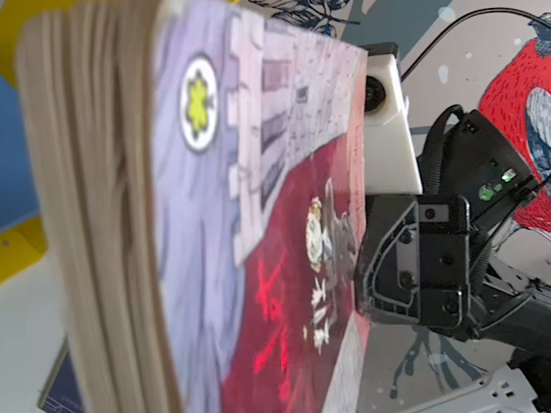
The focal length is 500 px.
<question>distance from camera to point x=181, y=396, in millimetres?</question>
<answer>61</answer>
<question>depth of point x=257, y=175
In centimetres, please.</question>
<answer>9.2</answer>
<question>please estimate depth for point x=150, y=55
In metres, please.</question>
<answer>0.054</answer>
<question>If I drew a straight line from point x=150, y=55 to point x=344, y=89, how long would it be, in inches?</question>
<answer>5.6</answer>
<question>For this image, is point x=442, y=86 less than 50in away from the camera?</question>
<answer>Yes</answer>
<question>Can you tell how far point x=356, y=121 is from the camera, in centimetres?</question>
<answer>22.6</answer>
